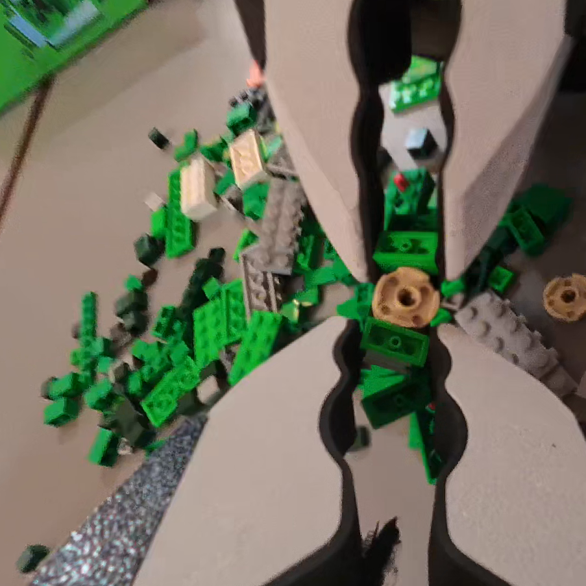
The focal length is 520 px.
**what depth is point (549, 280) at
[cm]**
16.5 centimetres

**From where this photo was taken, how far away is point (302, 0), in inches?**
5.2 inches

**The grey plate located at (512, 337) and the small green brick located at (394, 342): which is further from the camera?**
the grey plate

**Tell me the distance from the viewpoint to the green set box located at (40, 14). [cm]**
51.7 centimetres

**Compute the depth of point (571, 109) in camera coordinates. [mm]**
192 millimetres

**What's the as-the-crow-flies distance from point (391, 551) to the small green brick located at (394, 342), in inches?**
3.1 inches

